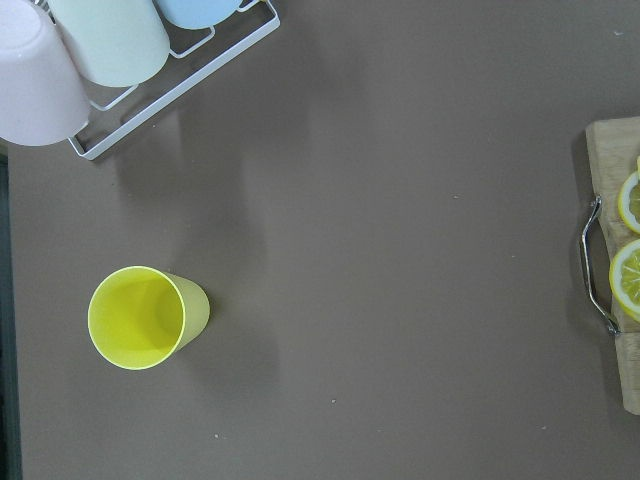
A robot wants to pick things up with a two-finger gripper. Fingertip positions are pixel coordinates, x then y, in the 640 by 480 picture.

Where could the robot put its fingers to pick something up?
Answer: [[146, 259], [158, 372]]

